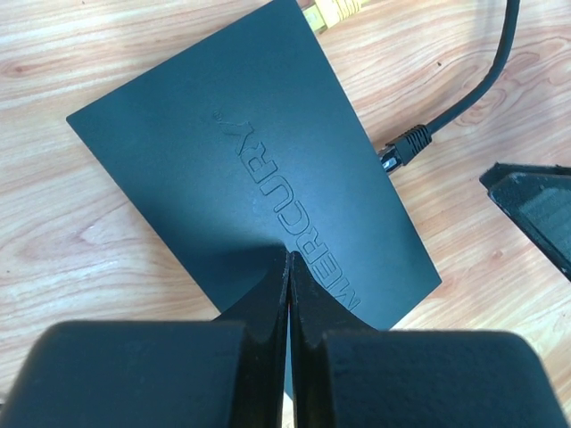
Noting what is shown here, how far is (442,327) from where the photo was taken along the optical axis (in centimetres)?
22.5

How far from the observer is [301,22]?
0.463 ft

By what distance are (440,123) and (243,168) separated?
11.0 cm

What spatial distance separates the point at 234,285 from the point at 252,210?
0.03 m

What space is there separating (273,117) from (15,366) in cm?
14.7

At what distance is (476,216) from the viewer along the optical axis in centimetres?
22.3

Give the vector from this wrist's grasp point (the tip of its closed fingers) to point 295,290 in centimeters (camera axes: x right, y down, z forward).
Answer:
(0.2, 0.1, -4.6)

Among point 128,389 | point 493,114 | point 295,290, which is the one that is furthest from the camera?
point 493,114

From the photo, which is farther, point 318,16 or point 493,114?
point 493,114

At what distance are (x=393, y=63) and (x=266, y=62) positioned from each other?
0.09 m

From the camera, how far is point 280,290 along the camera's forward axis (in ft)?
0.34

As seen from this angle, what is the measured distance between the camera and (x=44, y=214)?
139 millimetres

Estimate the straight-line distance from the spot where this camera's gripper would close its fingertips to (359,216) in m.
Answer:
0.04

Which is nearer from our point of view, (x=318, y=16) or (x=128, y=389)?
(x=128, y=389)

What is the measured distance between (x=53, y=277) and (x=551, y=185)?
19.5 cm

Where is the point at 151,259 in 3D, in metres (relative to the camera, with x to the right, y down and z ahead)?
(-0.063, 0.019, 0.155)

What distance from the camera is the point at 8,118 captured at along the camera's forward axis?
5.14 inches

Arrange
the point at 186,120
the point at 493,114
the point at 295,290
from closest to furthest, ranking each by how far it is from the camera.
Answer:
the point at 295,290 < the point at 186,120 < the point at 493,114

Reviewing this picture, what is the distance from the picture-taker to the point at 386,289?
0.565ft

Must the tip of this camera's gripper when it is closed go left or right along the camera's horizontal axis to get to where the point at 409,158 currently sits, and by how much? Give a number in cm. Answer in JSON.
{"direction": "right", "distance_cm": 6.1}

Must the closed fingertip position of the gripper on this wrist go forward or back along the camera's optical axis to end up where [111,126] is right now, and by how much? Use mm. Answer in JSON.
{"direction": "back", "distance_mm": 28}

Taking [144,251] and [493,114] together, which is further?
[493,114]

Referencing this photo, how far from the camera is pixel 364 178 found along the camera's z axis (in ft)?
0.53

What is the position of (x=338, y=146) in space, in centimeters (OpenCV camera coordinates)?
(2.1, -3.1, 15.4)

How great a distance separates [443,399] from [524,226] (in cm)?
12.4

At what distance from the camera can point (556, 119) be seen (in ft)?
0.78

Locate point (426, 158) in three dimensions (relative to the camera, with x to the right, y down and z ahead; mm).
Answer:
(79, -34, 203)
